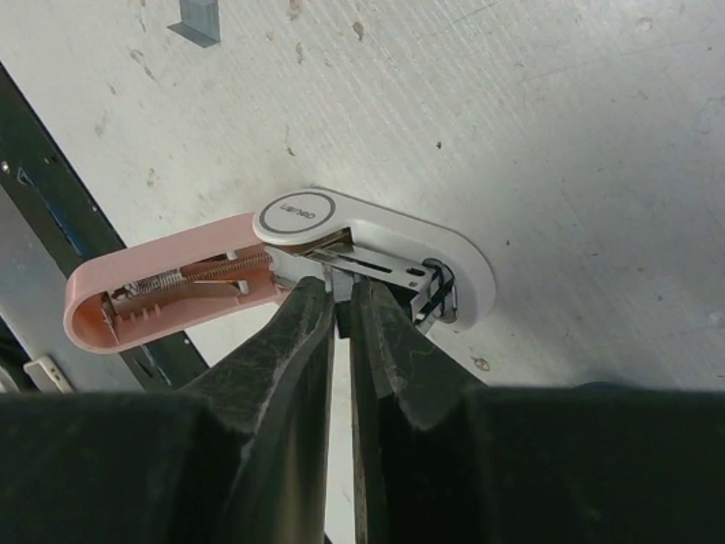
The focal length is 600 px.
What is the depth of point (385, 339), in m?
0.10
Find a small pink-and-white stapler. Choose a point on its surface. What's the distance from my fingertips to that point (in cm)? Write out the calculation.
Where the fingertips would meet: at (341, 288), depth: about 14.9 cm
Small pink-and-white stapler: at (194, 276), depth: about 15.9 cm
Forward = object depth - fingertip depth = 15.9 - 14.9 = 1.0 cm
Right of the fingertips: about -4.0 cm
Down from the fingertips: about -0.2 cm
Total distance = sqrt(forward^2 + right^2 + down^2) = sqrt(1.0^2 + (-4.0)^2 + (-0.2)^2) = 4.1 cm
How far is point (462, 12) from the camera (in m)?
0.12
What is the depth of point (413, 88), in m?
0.13
